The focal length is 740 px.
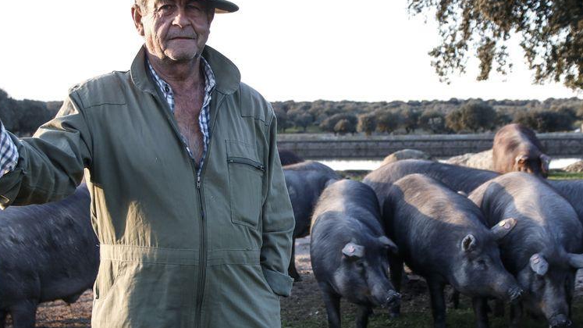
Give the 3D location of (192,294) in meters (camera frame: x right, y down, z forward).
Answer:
(-0.40, 0.53, 2.98)

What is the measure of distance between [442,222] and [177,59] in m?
5.26

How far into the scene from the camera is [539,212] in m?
7.76

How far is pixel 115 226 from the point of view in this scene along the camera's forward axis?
3.07 m

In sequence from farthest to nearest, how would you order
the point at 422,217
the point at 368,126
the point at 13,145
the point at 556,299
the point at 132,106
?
the point at 368,126 → the point at 422,217 → the point at 556,299 → the point at 132,106 → the point at 13,145

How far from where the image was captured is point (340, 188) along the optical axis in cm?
917

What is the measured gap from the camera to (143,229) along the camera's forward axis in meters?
3.00

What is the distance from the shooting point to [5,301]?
7.17 metres

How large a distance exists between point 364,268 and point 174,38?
14.8 ft

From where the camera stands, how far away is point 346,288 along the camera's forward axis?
724 centimetres

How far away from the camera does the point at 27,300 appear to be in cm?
732

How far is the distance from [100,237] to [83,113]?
0.52 meters

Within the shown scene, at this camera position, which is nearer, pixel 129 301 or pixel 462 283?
pixel 129 301

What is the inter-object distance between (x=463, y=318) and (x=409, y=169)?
2651 mm

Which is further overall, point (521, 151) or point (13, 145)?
point (521, 151)

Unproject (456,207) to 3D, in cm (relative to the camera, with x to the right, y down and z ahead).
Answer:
(183, 48, 805)

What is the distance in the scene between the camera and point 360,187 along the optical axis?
367 inches

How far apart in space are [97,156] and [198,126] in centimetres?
45

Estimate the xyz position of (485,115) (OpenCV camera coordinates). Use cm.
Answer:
(1449, -361, 5447)

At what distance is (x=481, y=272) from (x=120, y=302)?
504 cm

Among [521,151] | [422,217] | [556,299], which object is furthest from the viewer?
[521,151]

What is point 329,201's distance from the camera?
8.81m

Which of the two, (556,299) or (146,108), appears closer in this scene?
(146,108)
